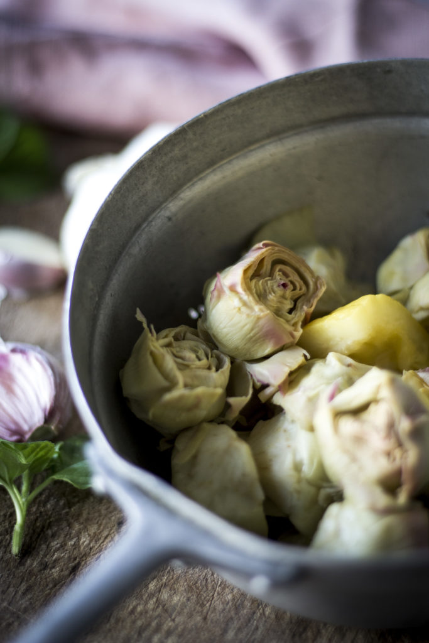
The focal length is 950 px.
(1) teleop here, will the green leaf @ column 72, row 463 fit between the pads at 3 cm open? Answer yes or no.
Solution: Yes.
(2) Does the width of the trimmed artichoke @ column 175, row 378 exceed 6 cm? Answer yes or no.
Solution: No.
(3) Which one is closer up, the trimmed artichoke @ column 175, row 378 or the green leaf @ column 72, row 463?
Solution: trimmed artichoke
